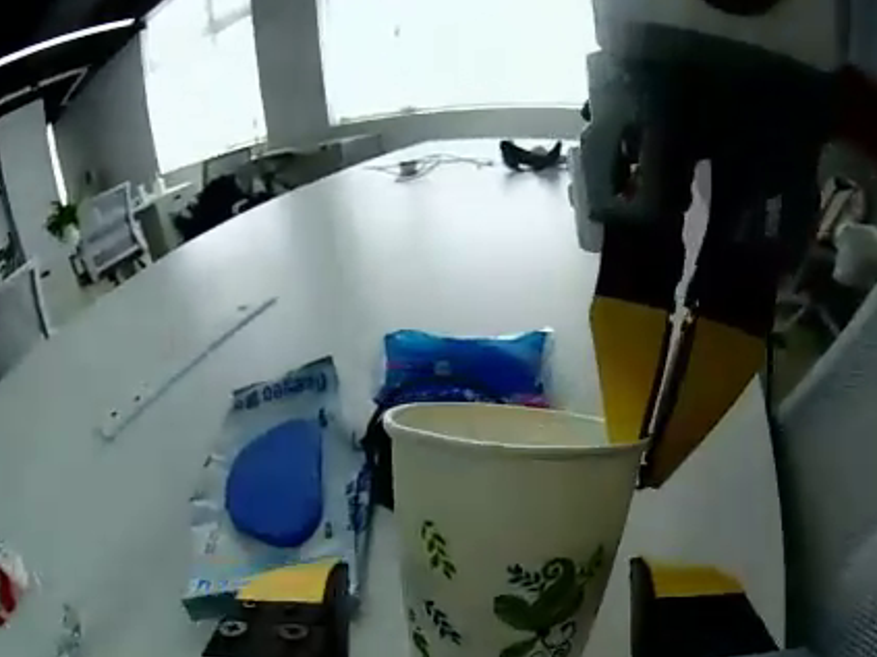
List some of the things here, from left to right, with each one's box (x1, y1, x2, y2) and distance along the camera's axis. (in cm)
1. white ruler: [97, 296, 276, 441], 35.4 cm
2. blue tissue pack: [182, 359, 371, 620], 27.0 cm
3. blue plastic package: [375, 330, 551, 406], 34.1 cm

